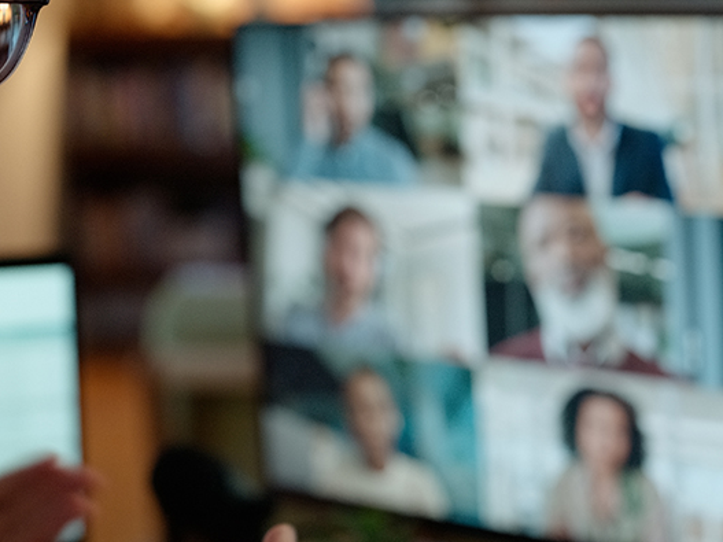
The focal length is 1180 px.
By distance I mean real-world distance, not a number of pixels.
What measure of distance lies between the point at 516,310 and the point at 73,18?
4.39 m

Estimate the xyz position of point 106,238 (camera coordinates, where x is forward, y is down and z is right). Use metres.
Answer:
(4.87, -0.14, -1.06)

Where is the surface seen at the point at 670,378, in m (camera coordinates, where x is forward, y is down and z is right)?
(0.88, 0.08, 0.23)

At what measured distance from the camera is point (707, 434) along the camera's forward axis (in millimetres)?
873

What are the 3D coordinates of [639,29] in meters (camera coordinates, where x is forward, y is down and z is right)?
(0.88, -0.18, 0.21)

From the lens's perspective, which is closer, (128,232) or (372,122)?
(372,122)

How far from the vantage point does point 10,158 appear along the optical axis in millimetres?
4465

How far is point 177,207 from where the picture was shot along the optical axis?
4968mm

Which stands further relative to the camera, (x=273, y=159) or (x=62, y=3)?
(x=62, y=3)

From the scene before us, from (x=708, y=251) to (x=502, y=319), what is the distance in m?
0.18

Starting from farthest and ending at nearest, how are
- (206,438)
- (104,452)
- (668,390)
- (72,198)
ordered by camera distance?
(72,198) > (104,452) > (206,438) > (668,390)

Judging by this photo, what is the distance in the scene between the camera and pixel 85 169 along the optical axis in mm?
4879

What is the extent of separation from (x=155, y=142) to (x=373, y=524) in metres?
3.96

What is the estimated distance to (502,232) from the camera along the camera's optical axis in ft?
3.10

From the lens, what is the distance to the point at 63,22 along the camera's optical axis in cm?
491

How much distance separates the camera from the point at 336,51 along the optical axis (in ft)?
3.37

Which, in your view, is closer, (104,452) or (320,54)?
(320,54)

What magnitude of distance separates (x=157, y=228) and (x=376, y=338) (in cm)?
393

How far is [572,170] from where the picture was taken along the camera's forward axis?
2.98 ft

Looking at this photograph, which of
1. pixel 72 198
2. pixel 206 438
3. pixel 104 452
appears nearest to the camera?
pixel 206 438

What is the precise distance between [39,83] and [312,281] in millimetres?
3926

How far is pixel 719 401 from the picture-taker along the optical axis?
864 millimetres

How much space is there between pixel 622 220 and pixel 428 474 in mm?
287
